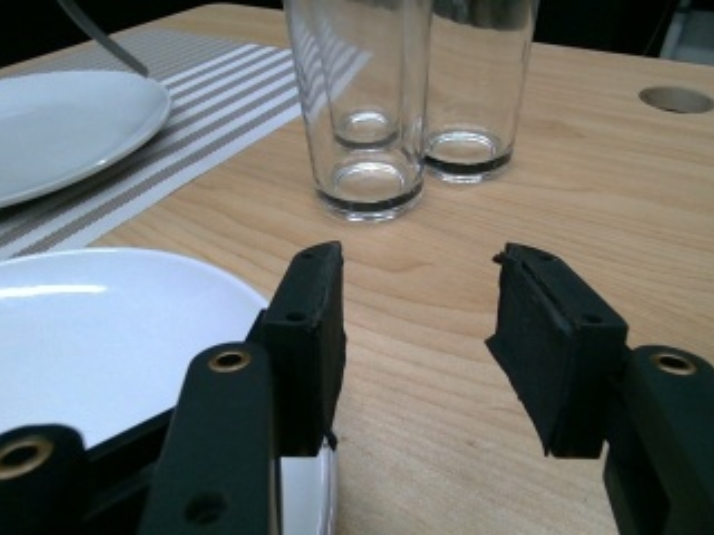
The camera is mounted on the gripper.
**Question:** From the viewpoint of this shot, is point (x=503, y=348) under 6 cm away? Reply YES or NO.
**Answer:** NO

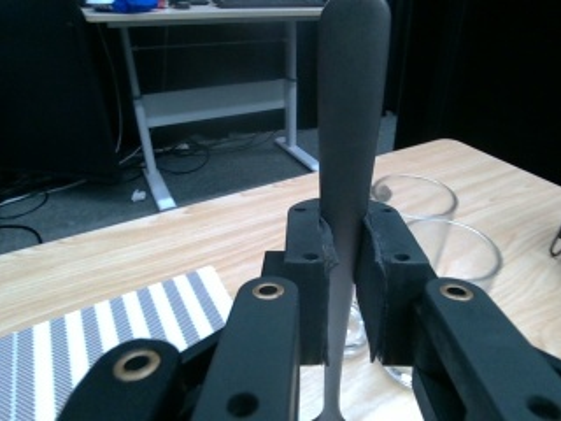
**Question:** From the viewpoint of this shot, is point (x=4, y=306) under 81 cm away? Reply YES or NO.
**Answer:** YES

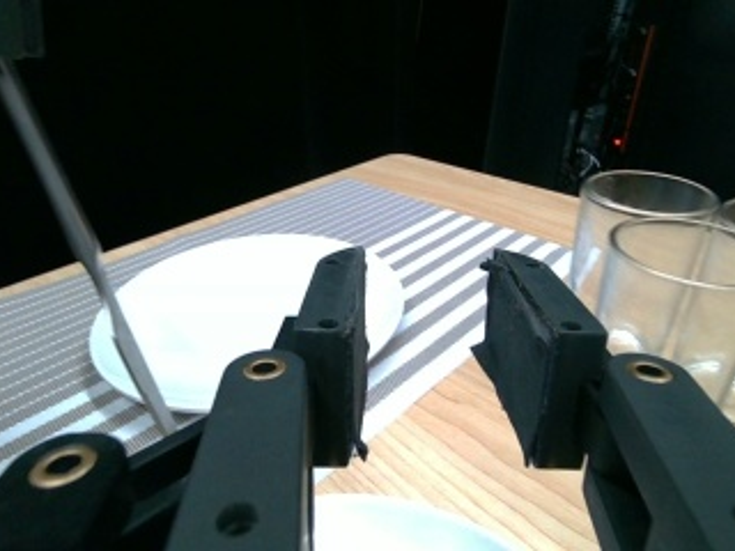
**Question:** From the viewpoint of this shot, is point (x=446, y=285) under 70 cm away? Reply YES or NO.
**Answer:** YES

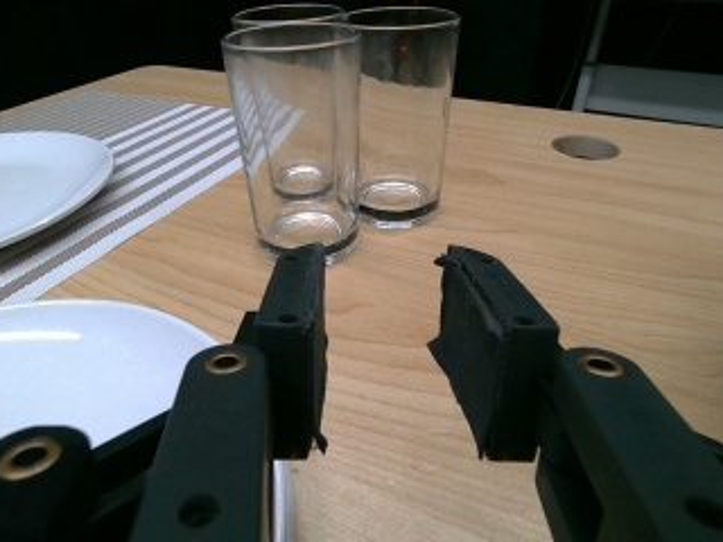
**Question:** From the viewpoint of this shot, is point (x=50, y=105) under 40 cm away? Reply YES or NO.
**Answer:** NO

